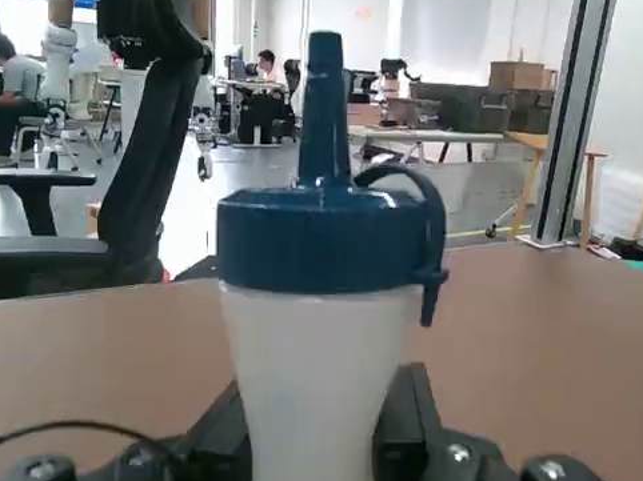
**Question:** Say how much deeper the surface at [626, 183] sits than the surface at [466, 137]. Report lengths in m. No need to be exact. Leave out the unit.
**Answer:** 0.8

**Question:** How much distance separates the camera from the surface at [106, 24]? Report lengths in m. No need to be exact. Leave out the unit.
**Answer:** 1.7

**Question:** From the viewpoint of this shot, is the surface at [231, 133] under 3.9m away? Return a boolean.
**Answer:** false

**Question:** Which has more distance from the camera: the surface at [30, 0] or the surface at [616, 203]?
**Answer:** surface at [30, 0]

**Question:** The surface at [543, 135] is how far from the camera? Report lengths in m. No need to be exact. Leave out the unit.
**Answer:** 2.6

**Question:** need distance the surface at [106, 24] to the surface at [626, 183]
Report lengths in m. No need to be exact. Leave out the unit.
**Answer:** 3.0

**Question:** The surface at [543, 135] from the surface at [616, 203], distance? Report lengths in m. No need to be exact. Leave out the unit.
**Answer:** 1.0

